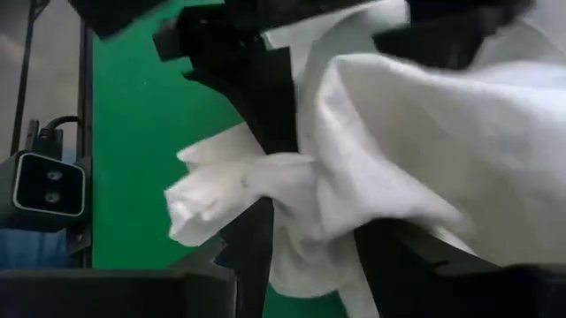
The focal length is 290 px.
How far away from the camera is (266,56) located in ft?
0.492

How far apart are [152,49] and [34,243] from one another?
20.1cm

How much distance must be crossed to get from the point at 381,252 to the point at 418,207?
0.020 m

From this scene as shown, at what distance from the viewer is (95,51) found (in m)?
0.306

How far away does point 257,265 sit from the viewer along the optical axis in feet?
0.248

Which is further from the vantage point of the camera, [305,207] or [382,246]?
[305,207]

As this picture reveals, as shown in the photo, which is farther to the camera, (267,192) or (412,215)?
(267,192)

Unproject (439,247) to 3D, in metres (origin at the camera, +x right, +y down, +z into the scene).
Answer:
(0.037, 0.021, 0.067)

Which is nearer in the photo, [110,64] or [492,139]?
[492,139]

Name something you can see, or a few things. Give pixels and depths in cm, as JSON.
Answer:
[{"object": "cloth", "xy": [424, 132], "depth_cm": 9.8}, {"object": "white towel", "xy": [309, 221], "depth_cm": 11.3}]

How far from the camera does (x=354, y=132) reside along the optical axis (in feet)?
0.334

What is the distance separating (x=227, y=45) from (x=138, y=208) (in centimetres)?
14.5

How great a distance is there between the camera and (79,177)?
8.78 inches

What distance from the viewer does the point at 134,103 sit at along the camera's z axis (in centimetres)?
26.2

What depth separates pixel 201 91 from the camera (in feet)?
0.779

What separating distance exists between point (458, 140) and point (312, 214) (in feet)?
0.187

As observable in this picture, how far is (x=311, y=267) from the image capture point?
12.1 cm

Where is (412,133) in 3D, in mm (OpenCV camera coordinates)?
(45, -9, 100)
